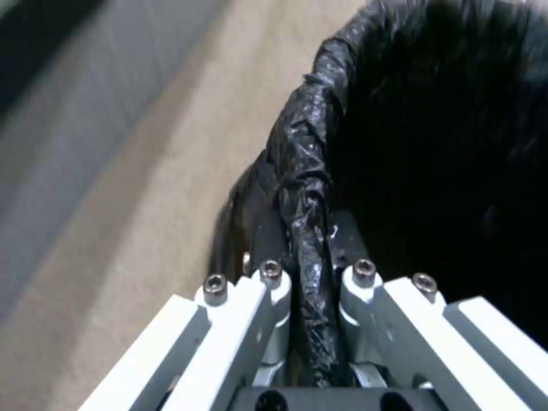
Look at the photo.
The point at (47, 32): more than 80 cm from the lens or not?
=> no
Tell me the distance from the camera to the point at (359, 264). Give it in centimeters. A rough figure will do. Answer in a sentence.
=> I'd estimate 9 cm.
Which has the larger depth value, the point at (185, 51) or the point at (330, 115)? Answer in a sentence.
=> The more distant is the point at (185, 51).
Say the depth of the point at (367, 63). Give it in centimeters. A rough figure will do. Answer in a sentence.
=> It's roughly 15 cm from the lens.
